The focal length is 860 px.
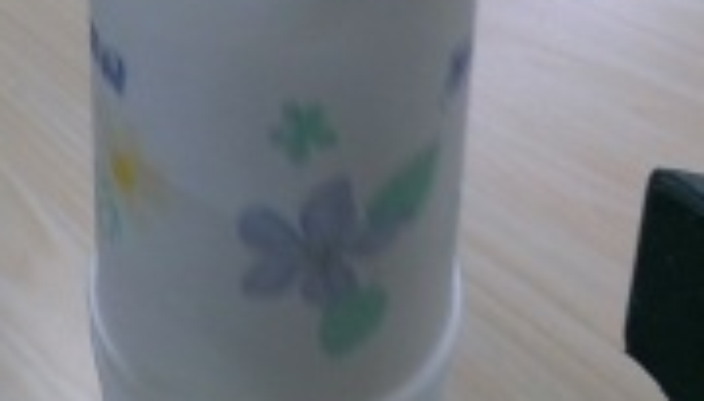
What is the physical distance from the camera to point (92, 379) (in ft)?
0.888

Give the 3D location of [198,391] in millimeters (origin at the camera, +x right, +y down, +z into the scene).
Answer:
(-27, 33, 149)

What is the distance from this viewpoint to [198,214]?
12.8 cm

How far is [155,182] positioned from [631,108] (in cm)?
31.0

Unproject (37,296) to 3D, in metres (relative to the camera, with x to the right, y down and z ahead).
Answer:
(-0.112, 0.034, 0.293)

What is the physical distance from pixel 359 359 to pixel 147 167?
5.0 cm

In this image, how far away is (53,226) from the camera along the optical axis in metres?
0.317

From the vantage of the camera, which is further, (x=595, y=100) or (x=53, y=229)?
(x=595, y=100)

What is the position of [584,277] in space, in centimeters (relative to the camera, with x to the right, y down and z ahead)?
(8.1, 2.7, 32.1)

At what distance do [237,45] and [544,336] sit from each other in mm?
214

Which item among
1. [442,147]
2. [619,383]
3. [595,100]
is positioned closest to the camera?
[442,147]

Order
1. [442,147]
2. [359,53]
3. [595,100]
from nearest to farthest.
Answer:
1. [359,53]
2. [442,147]
3. [595,100]

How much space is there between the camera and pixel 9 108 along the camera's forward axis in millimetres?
367

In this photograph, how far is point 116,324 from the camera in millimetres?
153

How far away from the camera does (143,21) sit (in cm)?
11.4

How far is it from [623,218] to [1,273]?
0.771 feet

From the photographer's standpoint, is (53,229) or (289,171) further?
(53,229)

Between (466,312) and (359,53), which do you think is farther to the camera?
(466,312)

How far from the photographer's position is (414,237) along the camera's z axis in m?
0.142

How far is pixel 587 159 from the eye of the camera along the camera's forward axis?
0.369 meters

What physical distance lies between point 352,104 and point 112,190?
0.045 metres

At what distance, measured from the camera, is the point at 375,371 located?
152mm

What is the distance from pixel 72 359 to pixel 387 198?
7.14 inches
